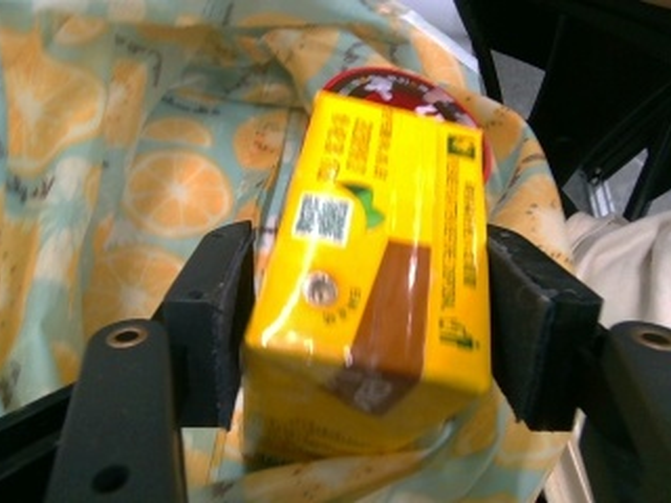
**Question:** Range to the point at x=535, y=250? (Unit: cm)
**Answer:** Its depth is about 9.1 cm.

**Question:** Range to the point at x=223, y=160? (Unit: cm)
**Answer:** Depth: 21.9 cm.

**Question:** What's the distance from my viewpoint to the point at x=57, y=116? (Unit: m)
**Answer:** It's roughly 0.136 m from the lens.

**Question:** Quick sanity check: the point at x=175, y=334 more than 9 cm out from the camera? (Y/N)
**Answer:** N

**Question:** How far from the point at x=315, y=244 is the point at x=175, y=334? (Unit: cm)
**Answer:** Straight line: 2.9 cm.

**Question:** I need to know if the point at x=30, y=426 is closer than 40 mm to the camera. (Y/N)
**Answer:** N

